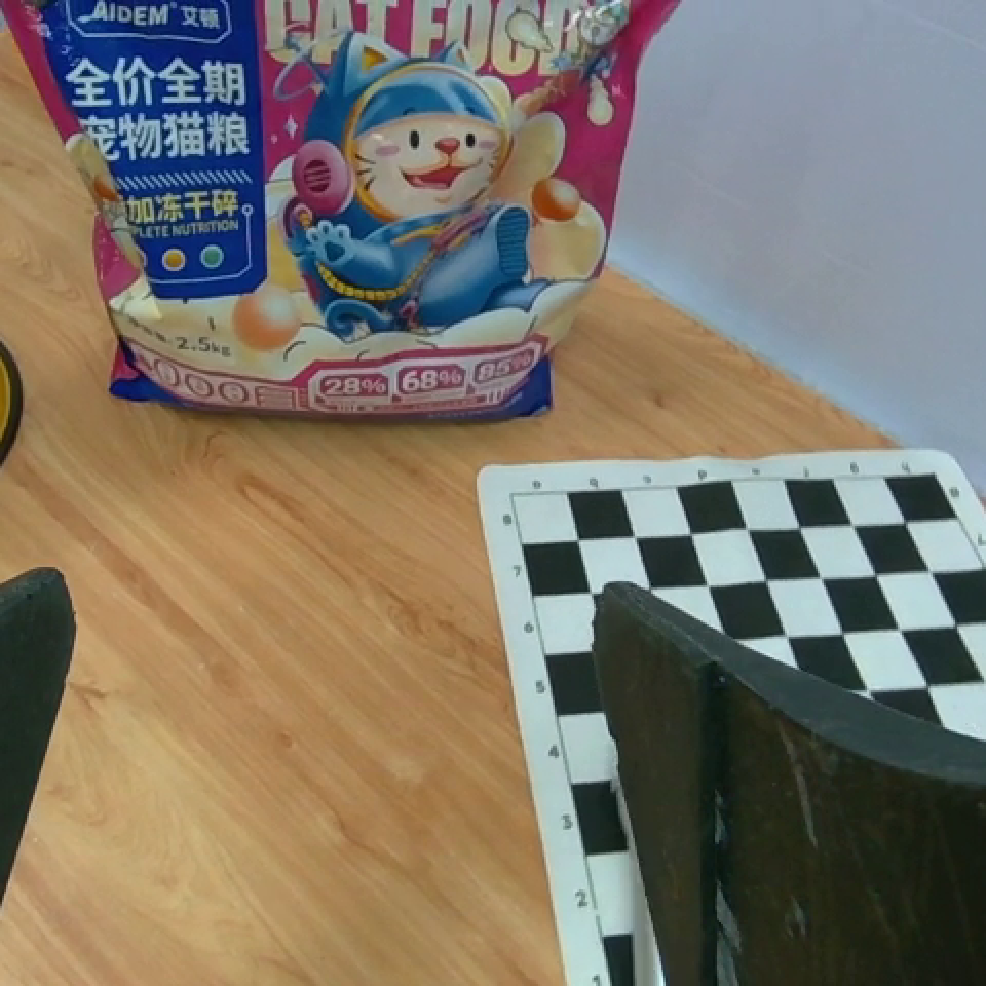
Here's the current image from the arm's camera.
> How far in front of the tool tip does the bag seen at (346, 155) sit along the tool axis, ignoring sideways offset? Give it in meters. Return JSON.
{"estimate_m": 0.330}
